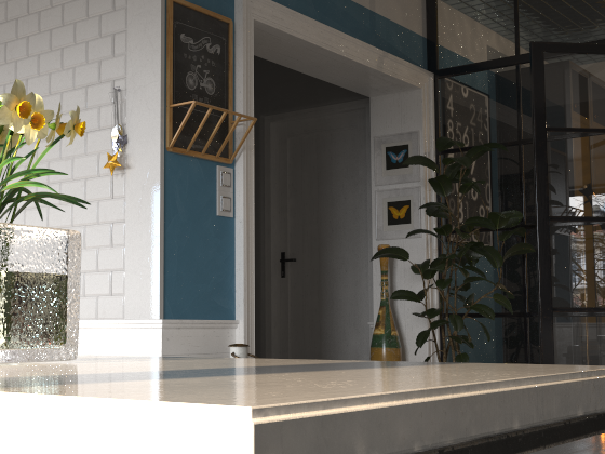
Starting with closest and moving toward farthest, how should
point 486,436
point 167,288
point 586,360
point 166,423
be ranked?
point 166,423, point 486,436, point 167,288, point 586,360

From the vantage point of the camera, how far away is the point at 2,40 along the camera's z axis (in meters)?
5.30

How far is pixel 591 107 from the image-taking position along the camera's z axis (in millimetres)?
6074

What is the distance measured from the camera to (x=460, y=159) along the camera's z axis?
19.6 ft

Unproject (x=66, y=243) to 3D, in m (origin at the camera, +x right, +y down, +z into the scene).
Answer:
(-0.31, 0.02, 1.23)

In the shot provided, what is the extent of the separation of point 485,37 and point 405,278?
1757 millimetres

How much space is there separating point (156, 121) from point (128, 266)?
71 centimetres

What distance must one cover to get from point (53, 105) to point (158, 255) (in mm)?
1134

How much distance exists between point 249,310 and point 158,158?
97 cm

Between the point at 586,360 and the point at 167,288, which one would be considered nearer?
the point at 167,288

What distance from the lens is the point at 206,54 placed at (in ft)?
16.0

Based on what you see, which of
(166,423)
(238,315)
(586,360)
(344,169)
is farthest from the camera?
(344,169)

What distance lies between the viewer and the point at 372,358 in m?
6.50

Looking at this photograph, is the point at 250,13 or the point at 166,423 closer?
the point at 166,423

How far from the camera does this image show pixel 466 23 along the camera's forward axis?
6809mm

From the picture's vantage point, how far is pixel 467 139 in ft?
22.1

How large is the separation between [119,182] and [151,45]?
683 millimetres

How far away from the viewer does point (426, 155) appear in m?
6.77

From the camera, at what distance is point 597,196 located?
237 inches

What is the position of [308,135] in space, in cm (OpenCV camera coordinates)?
(4, -74, 777)

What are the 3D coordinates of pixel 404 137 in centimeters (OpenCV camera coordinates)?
(72, -63, 683)

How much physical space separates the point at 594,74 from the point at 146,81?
2.98 metres
